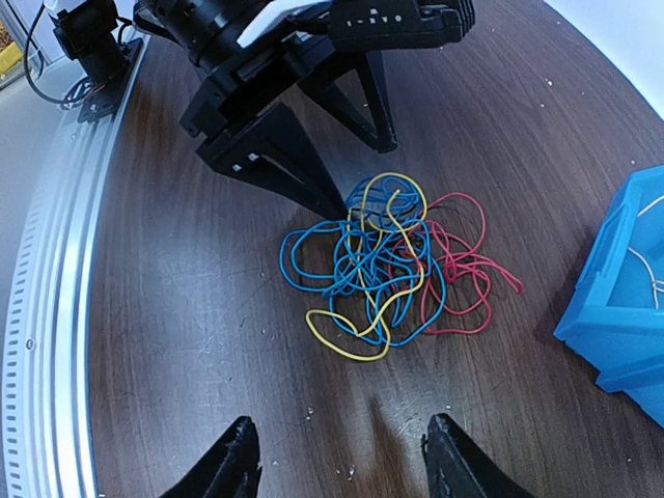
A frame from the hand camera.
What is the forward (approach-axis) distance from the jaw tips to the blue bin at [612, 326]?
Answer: 5.6 cm
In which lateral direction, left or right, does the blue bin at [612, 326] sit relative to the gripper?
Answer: right
